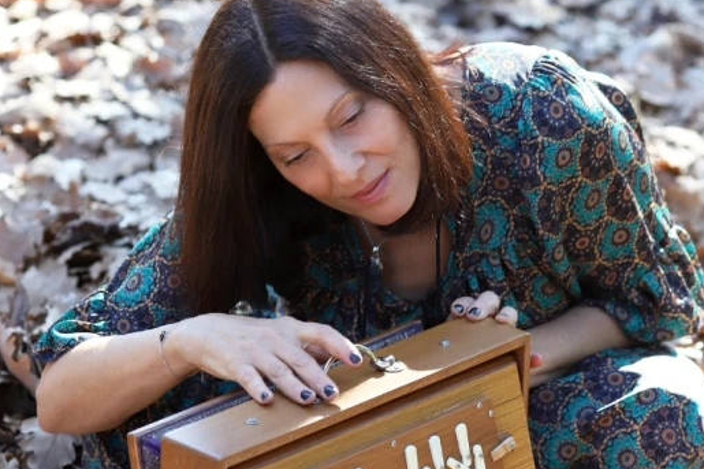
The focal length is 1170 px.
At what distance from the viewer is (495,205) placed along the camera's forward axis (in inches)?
88.6

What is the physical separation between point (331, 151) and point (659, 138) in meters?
2.02

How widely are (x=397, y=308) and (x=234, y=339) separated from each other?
1.80ft

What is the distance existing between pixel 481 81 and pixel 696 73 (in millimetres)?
2129

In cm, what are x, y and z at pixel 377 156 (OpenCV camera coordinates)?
(4, -13, 201)

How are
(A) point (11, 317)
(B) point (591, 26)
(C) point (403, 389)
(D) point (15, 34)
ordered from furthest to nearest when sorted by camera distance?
(B) point (591, 26), (D) point (15, 34), (A) point (11, 317), (C) point (403, 389)

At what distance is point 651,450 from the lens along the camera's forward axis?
2.15m

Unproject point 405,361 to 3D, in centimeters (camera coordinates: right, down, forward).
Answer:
(8, 20, 185)

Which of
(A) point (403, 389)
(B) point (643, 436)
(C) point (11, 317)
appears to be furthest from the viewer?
(C) point (11, 317)

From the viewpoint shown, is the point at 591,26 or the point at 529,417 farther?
the point at 591,26

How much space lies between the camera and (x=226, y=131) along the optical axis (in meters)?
2.00

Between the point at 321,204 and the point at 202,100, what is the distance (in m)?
0.37

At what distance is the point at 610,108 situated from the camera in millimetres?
2274

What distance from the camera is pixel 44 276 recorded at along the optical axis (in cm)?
285

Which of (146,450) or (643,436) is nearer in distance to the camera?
(146,450)

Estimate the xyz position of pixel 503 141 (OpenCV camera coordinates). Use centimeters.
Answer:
(29, -18, 222)

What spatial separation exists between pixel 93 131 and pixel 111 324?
54.0 inches

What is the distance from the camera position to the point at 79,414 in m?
2.12

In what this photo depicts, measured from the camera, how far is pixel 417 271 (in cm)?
234

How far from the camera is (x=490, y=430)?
1.86 meters

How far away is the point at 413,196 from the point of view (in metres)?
2.08

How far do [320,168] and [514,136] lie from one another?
1.40 ft

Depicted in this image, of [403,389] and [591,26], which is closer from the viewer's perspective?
[403,389]
